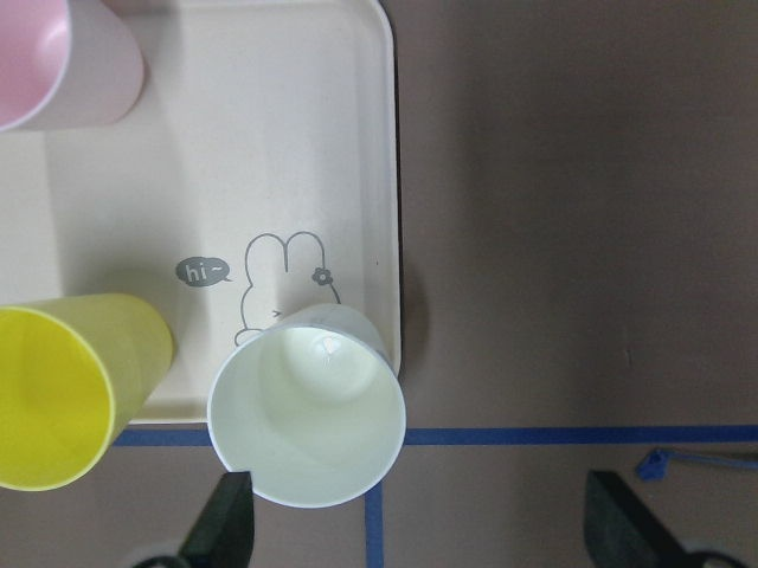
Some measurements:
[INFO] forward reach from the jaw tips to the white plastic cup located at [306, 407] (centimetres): 10
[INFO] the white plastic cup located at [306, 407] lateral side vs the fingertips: left
